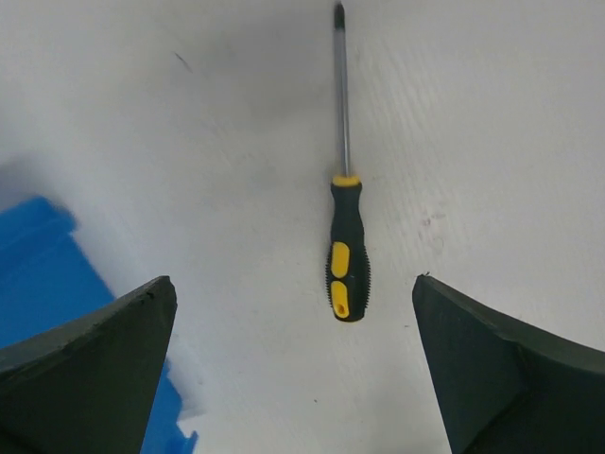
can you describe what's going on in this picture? a screwdriver with a black and yellow handle is lying on a pale, slightly marked surface, with its tip pointing towards the top of the photo. a bright blue plastic-looking object is partly in view at the left edge. two dark gripper fingers poke in from the bottom corners.
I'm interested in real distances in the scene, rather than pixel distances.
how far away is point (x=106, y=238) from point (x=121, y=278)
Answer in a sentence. Measured in 3D, the distance from point (x=121, y=278) to point (x=106, y=238) is 34 mm.
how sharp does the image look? it's a bit soft and grainy, though the main things are still easy to make out.
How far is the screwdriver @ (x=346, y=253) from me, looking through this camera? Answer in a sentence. The screwdriver @ (x=346, y=253) has a depth from the camera of 274 mm.
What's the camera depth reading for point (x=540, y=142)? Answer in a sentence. The picture puts point (x=540, y=142) at a depth of 265 mm.
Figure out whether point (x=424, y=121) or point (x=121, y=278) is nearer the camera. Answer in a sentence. Comparing point (x=121, y=278) with point (x=424, y=121), the nearer to the camera is point (x=424, y=121).
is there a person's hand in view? no, there isn't one
